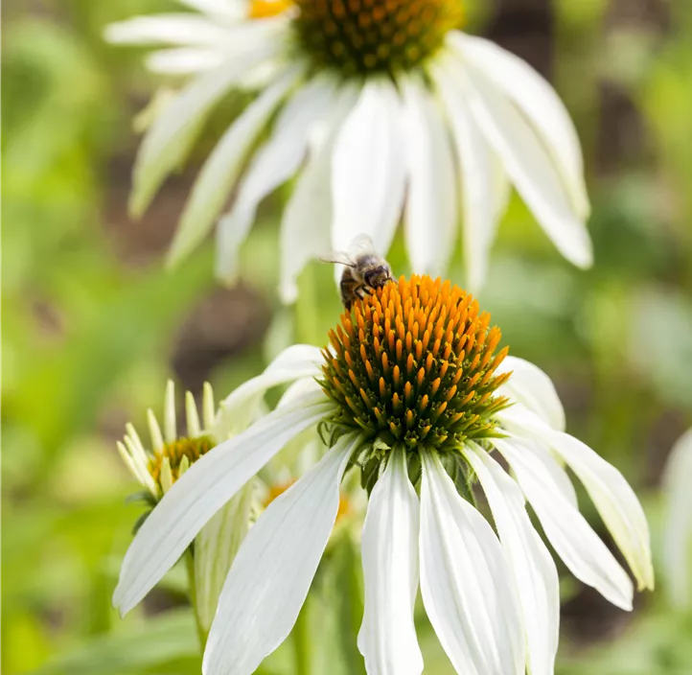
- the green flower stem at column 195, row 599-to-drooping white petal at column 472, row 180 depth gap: 7.8 cm
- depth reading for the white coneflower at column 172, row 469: 24.0 cm
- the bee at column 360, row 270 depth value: 26.2 cm
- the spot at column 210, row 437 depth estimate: 24.5 cm
